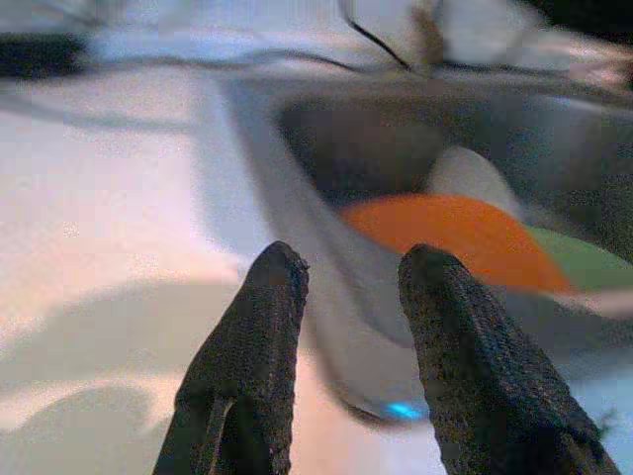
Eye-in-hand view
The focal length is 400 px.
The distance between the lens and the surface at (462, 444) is 66 mm.
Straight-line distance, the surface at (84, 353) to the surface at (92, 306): 25 mm.
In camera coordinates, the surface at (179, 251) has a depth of 198 mm.
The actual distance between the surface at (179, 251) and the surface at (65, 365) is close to 72 mm.
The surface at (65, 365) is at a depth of 141 mm.
